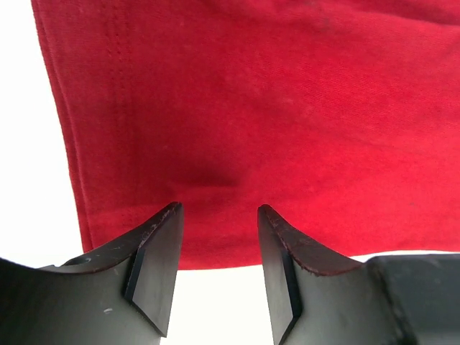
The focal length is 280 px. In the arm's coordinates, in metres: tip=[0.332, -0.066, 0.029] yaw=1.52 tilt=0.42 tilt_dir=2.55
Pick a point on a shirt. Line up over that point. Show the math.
Shirt: at (251, 107)
Where the gripper would land: (216, 193)
Gap right in the picture ≈ 0.018 m
Gap up in the picture ≈ 0.050 m
Picture right, in the arm's axes = (cos(yaw), sin(yaw)) = (cos(1.52), sin(1.52)) = (0.051, 0.999)
Picture up, in the arm's axes = (-sin(yaw), cos(yaw)) = (-0.999, 0.051)
Move = gap right · picture right + gap up · picture up = 0.018 · (0.051, 0.999) + 0.050 · (-0.999, 0.051) = (-0.049, 0.021) m
New position = tip + move = (0.332, -0.066) + (-0.049, 0.021) = (0.283, -0.045) m
Distance to move = √((-0.049)² + 0.021²) = 0.053 m
Lined up already (within 0.02 m)? 0.053 ≥ 0.02, so no
